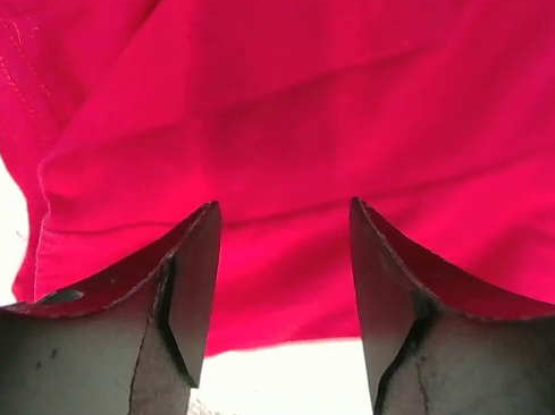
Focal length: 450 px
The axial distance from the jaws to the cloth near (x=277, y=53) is 4 centimetres.
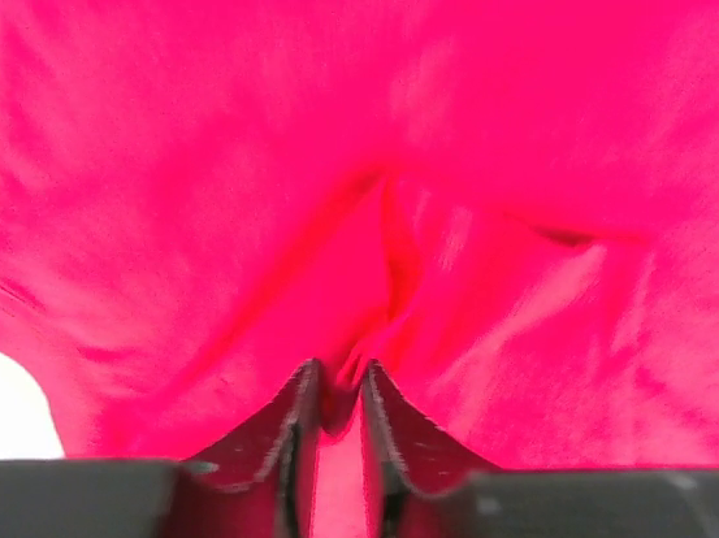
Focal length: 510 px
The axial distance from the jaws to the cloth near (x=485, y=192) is 6 centimetres.
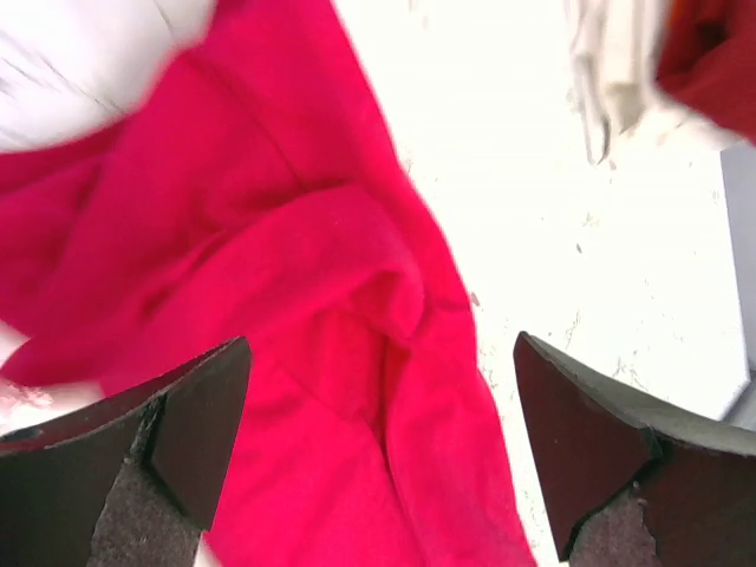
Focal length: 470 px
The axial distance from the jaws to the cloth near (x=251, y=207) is 10 centimetres.
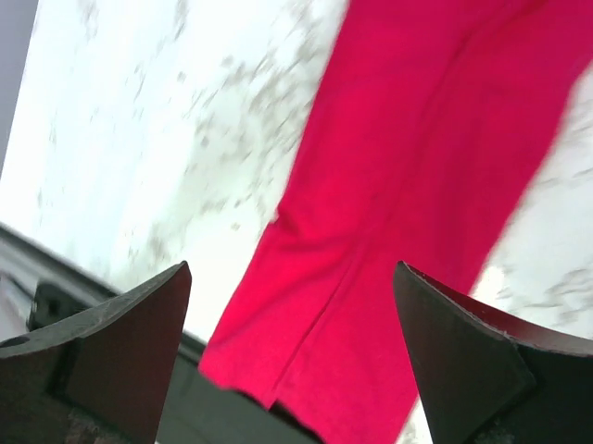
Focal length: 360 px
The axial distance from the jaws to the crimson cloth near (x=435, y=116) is 19 centimetres.
